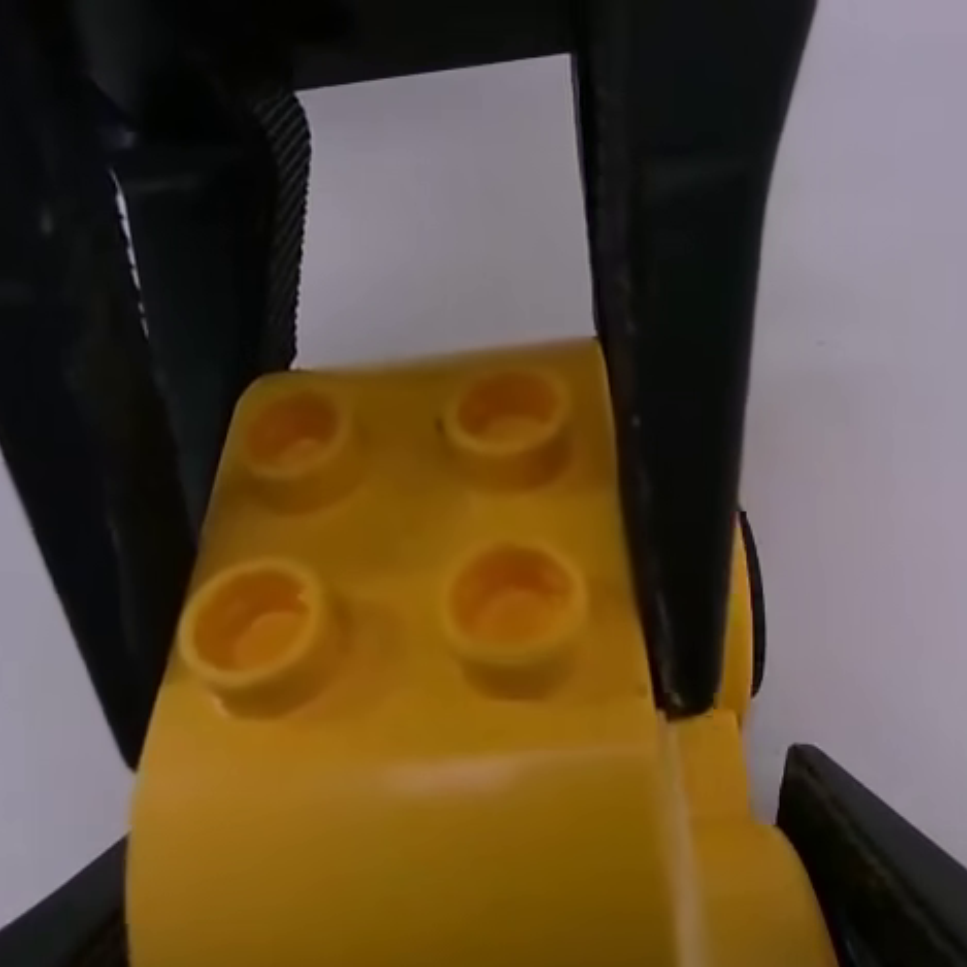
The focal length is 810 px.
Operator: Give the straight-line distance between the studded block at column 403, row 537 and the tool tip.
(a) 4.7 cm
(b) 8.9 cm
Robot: a
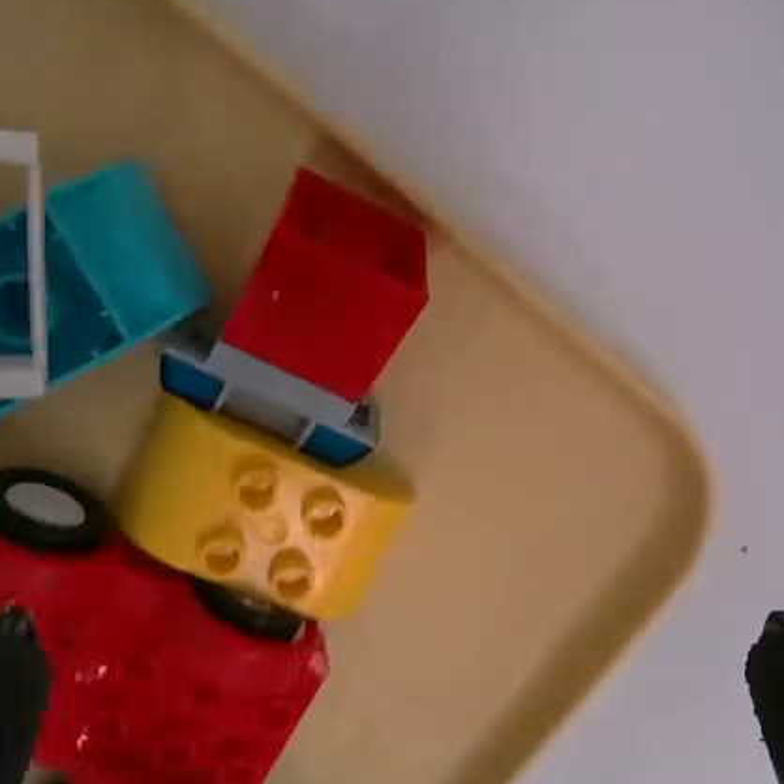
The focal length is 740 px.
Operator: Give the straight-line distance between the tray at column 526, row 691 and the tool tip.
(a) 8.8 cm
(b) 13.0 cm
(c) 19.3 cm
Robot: b
